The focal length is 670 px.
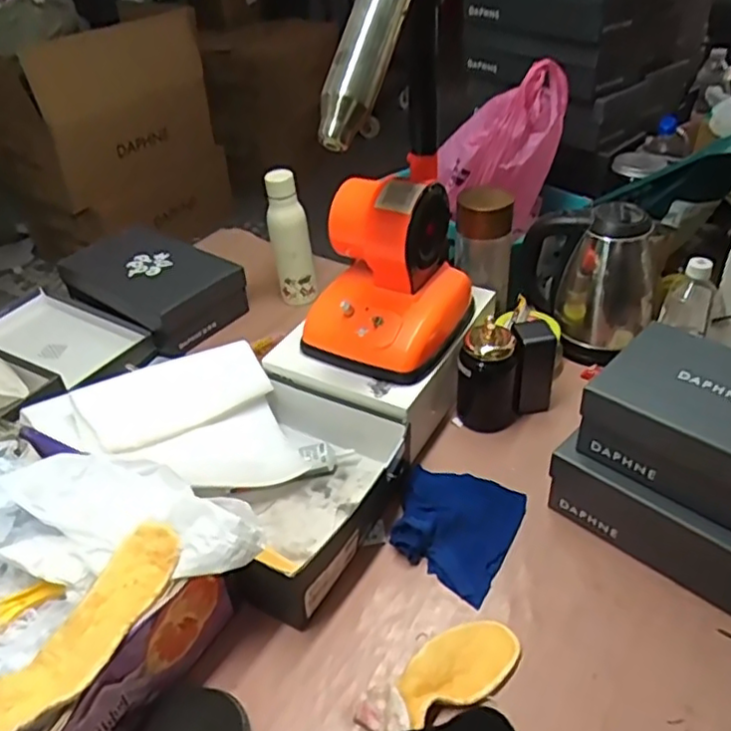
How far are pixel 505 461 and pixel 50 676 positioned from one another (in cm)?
58.0

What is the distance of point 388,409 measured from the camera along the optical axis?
83.1cm

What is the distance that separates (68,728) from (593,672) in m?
0.481

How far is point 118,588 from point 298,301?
68.1cm

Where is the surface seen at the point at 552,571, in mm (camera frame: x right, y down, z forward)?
(211, 232, 757)

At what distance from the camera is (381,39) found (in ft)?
2.185

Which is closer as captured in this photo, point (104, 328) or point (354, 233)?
point (354, 233)

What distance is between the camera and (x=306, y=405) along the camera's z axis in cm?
90.2

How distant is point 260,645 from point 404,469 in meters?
0.267

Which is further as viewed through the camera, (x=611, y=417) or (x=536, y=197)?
(x=536, y=197)

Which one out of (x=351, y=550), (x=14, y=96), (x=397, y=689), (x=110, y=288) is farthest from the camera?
(x=14, y=96)

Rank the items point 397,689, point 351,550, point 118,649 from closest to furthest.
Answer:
point 118,649 → point 397,689 → point 351,550

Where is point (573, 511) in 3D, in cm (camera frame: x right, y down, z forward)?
(24.7, 17.3, 79.6)

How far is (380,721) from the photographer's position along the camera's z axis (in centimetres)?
63.2

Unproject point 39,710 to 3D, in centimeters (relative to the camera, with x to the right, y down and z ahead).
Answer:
(-25.2, 26.7, 51.9)

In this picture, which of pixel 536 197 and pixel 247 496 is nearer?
pixel 247 496

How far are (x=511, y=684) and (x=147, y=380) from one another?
1.824 ft

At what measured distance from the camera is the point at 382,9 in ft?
2.158

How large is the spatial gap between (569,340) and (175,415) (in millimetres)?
592

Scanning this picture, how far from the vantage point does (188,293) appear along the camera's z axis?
1155 millimetres

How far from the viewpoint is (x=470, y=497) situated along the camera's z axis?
2.690 ft

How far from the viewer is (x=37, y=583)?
2.089 feet

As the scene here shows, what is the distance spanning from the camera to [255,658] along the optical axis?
0.698m
